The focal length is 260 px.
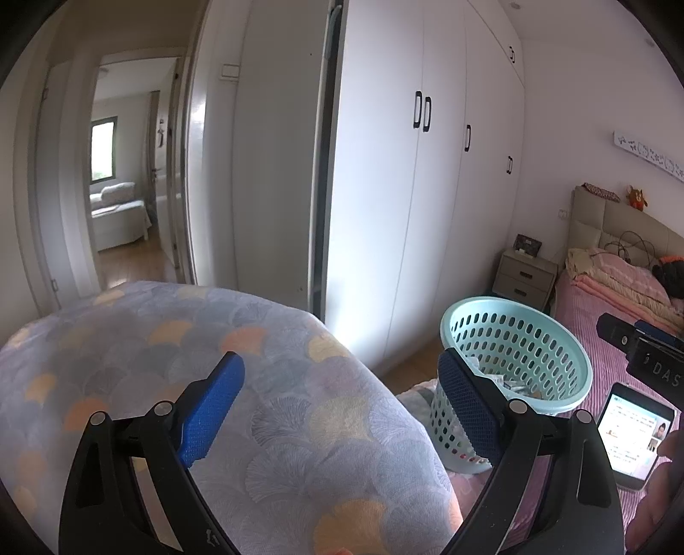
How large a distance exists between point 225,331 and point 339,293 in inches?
17.08

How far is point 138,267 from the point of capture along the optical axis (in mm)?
2108

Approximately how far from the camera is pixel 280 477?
5.40 inches

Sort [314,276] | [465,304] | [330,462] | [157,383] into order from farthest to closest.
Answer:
[314,276], [465,304], [157,383], [330,462]

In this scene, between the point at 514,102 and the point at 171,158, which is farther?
the point at 171,158

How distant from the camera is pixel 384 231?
2.392 ft

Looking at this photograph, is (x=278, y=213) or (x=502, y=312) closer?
(x=502, y=312)

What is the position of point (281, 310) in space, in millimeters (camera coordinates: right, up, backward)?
(-74, -33, -314)

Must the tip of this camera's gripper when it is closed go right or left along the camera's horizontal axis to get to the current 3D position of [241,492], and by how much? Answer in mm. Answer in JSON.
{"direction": "left", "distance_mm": 65}

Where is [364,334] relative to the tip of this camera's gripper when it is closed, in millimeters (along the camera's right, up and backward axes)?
(75, -138, -731)

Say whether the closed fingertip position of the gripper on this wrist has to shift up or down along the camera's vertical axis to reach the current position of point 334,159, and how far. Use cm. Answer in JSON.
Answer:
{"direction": "up", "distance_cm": 29.2}

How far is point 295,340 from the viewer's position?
27.1 cm

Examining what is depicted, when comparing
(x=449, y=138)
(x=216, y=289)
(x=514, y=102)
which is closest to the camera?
(x=216, y=289)

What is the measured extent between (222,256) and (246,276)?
0.453ft

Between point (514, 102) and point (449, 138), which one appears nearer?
point (449, 138)

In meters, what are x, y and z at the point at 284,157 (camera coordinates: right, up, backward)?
(-0.149, 0.323, -0.609)

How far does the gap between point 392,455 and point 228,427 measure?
0.12m

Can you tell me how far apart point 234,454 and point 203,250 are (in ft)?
3.13

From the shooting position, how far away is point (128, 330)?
23.2 centimetres

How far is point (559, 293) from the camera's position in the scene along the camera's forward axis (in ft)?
3.95

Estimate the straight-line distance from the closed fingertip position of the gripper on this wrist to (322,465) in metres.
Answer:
0.09

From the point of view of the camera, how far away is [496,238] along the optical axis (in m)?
1.64

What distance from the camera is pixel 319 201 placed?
1.850ft

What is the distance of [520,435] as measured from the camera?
0.05 metres

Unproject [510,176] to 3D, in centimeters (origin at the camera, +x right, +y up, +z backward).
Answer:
(122.6, 77.3, -150.6)

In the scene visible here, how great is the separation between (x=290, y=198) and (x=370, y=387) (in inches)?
20.75

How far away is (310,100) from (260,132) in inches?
10.66
